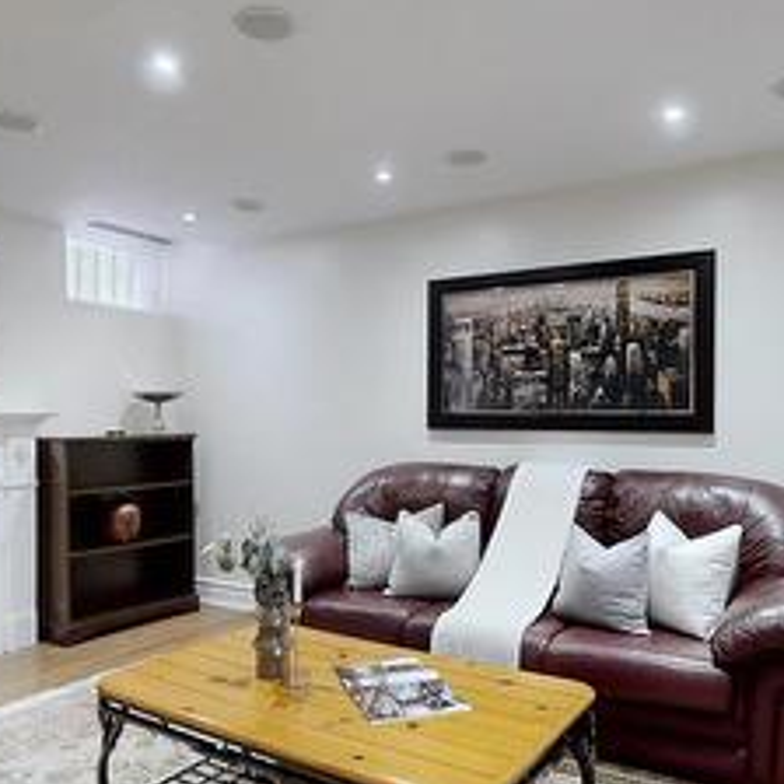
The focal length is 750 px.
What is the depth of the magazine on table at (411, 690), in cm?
221.5
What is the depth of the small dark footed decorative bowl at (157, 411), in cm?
502.0
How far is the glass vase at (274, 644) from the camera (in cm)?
235.2
